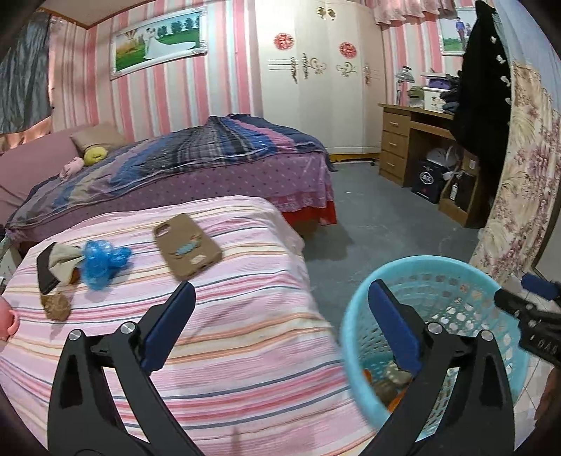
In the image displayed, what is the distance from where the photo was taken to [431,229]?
114.6 centimetres

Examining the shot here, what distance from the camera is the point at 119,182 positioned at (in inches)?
29.10

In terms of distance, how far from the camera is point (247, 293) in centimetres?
22.4

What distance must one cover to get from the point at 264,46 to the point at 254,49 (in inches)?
23.98

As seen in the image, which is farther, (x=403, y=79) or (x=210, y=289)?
(x=403, y=79)

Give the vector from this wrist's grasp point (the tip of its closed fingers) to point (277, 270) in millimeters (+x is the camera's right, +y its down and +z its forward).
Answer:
(-3, 23, 129)

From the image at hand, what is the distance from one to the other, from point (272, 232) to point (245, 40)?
283.3 cm

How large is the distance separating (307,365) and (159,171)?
2.849 feet

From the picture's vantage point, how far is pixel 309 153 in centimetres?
87.4

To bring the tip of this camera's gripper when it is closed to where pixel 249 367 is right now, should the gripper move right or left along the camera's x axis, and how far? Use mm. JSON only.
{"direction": "left", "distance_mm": 27}

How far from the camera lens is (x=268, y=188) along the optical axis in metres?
0.889

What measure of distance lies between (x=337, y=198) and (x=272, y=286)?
4.698 feet

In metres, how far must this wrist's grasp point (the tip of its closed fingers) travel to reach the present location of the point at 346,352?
0.095

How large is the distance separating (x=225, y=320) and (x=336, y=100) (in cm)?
246.5

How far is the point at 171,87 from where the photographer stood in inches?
80.14

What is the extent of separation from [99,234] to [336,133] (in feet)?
7.928

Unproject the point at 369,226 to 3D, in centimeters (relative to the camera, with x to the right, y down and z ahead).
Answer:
(53.4, 1.6, 123.0)

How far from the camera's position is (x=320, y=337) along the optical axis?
7.28 inches

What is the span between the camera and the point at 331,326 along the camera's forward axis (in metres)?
0.211

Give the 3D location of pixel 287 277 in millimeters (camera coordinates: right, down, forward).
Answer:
(9, 65, 252)

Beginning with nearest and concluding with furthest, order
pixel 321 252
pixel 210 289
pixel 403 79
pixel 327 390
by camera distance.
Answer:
pixel 327 390 → pixel 210 289 → pixel 321 252 → pixel 403 79

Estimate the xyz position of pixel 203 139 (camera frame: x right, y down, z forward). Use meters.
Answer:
(-0.422, -0.460, 1.071)

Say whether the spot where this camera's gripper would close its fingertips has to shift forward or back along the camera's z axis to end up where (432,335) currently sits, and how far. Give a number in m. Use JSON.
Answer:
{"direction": "back", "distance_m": 0.074}

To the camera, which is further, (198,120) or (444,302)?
(198,120)

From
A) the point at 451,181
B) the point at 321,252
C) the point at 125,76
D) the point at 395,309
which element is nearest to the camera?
the point at 395,309

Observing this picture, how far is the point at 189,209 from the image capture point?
0.386m

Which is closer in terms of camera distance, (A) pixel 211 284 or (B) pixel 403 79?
(A) pixel 211 284
